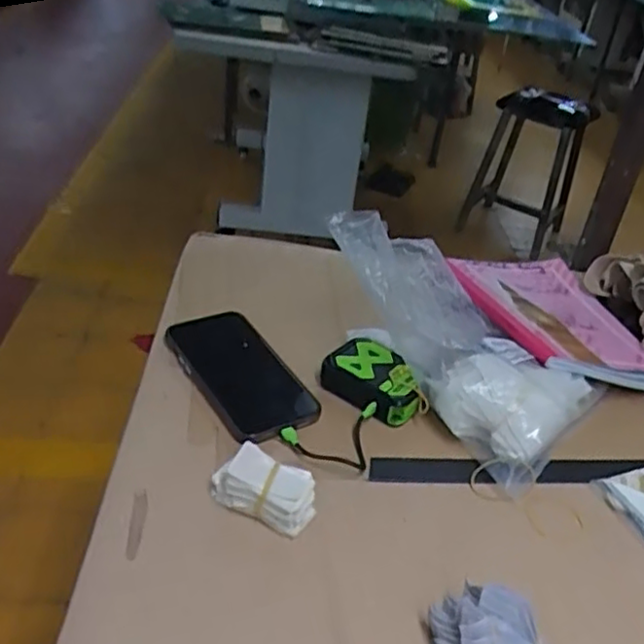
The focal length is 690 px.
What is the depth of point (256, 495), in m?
0.492
